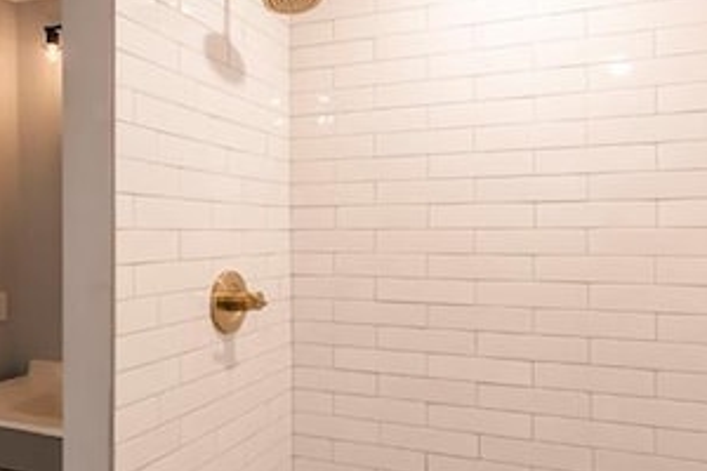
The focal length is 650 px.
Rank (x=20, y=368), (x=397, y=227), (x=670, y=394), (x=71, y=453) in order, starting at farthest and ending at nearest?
(x=20, y=368) → (x=397, y=227) → (x=670, y=394) → (x=71, y=453)

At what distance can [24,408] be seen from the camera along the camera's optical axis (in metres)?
2.18

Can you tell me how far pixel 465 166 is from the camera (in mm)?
1804

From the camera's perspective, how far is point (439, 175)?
1.83 metres

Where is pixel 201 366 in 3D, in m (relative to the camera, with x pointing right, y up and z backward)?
(-0.36, -0.32, -1.51)

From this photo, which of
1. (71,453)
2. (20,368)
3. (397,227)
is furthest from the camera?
(20,368)

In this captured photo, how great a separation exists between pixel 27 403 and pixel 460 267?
5.25 feet

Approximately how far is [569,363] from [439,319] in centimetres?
36

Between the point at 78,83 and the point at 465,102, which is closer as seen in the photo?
the point at 78,83

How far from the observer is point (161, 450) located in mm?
1350

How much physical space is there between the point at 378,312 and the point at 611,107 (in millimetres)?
791

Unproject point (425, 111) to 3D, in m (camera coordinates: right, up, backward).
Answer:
(0.19, 0.32, -1.86)

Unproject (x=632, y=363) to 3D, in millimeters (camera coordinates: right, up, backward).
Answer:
(693, -327, -1609)

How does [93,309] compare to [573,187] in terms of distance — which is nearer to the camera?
[93,309]

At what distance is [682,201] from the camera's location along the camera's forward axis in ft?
5.27

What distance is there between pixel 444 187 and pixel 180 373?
0.86m

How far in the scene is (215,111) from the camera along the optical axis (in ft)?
5.36

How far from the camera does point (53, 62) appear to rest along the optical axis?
254 cm

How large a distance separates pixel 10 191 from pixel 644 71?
2.23 m

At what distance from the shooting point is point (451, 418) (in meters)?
1.75

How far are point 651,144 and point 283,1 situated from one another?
93 centimetres

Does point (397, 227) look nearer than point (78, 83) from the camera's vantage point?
No

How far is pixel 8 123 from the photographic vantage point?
2.56 metres
